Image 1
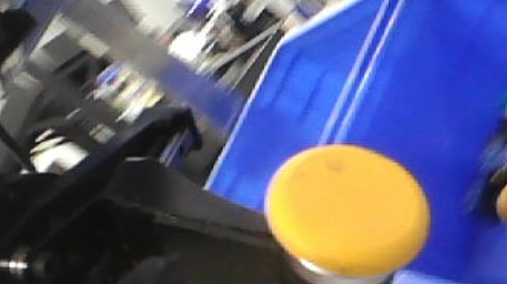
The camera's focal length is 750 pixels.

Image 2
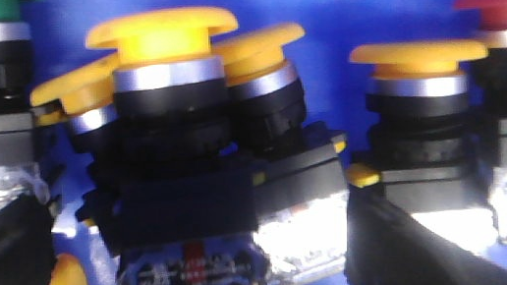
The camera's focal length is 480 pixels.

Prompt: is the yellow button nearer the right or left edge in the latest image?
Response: left

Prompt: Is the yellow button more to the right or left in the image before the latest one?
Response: right

